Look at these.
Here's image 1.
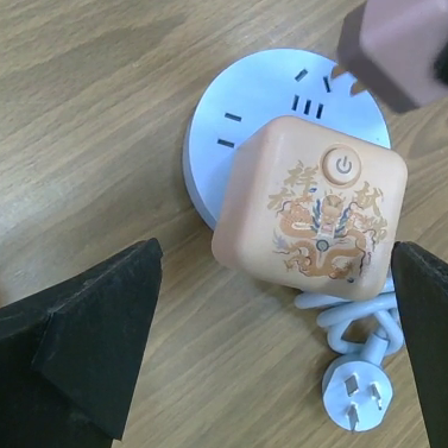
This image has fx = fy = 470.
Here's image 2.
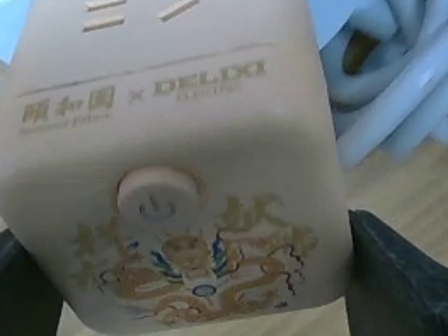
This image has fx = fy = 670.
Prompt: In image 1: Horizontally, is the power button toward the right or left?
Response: Right

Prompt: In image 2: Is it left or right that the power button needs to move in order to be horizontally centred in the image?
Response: Right

